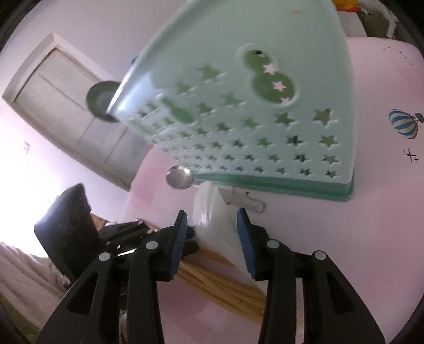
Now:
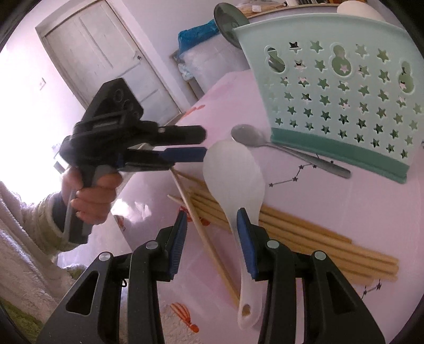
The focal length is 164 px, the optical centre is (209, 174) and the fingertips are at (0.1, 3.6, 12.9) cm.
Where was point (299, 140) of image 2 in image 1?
[212, 178]
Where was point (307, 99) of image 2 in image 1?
[187, 149]
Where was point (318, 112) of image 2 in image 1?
[204, 156]
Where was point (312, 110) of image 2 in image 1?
[199, 156]
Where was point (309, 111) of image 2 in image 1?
[198, 157]
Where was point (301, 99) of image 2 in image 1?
[185, 150]
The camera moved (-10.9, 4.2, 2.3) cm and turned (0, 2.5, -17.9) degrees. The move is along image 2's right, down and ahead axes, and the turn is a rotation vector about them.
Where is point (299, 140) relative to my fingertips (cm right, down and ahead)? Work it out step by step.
Same point in image 1: (212, 178)
Lens distortion: too large to triangulate
Estimated depth: about 16.5 cm
Right of the camera: about 10.3 cm
Down from the camera: about -3.9 cm
Offset = (right, down, depth) - fingertips = (10.3, -3.9, 16.5) - (0.1, 3.6, 12.9) = (10.2, -7.5, 3.6) cm
Would the fingertips close on that exact spot? no
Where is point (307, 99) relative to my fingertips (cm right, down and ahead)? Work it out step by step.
Same point in image 1: (187, 149)
Lens distortion: too large to triangulate
Estimated depth: about 12.2 cm
Right of the camera: about 9.1 cm
Down from the camera: about -7.1 cm
Offset = (right, down, depth) - fingertips = (9.1, -7.1, 12.2) - (0.1, 3.6, 12.9) = (9.0, -10.7, -0.7) cm
Would the fingertips close on that exact spot? no
